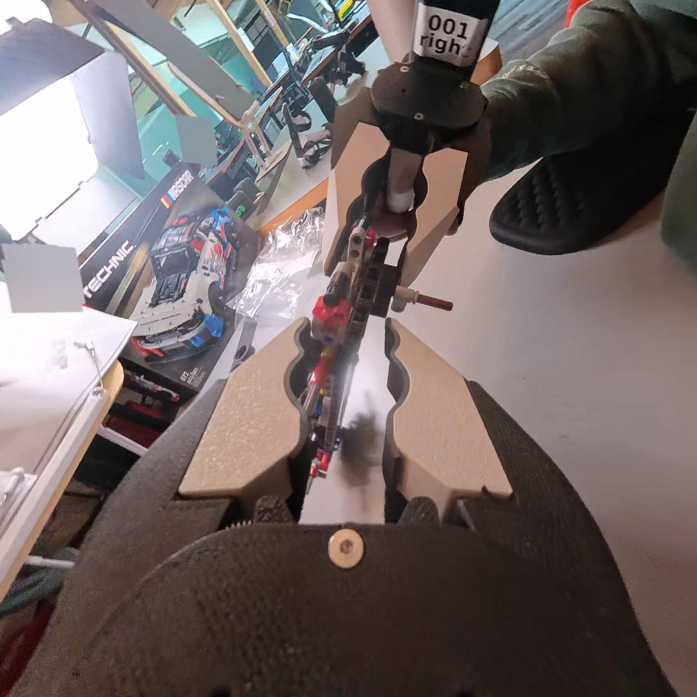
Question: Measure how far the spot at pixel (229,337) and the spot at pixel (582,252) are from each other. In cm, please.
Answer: 60.1 centimeters

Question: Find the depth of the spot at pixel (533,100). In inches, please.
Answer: 9.6 inches

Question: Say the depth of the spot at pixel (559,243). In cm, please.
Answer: 27.9 centimeters

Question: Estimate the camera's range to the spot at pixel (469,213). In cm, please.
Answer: 39.6 centimeters

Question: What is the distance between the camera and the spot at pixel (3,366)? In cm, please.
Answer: 34.2 centimeters

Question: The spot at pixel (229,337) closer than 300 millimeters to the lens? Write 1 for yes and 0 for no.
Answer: 0

